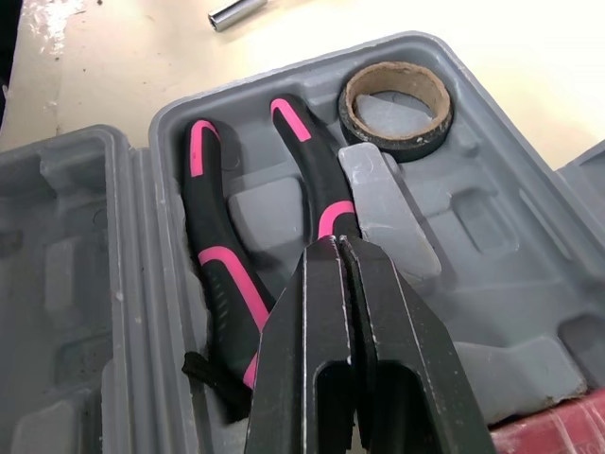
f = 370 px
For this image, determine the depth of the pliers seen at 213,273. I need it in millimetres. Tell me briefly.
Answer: The range from the camera to the pliers seen at 213,273 is 103 millimetres.
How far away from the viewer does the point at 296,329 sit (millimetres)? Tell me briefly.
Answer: The distance from the camera to the point at 296,329 is 62 millimetres.
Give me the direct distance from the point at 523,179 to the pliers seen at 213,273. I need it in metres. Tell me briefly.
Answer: The distance of the point at 523,179 from the pliers seen at 213,273 is about 0.093 metres.
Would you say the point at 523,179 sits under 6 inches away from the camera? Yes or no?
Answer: yes
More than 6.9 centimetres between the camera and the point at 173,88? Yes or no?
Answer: yes
